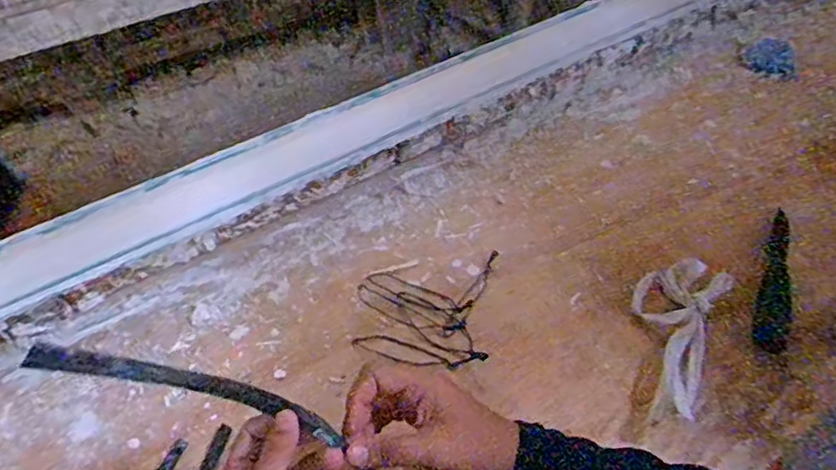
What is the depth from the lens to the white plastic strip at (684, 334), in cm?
53.5
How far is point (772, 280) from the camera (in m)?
0.559
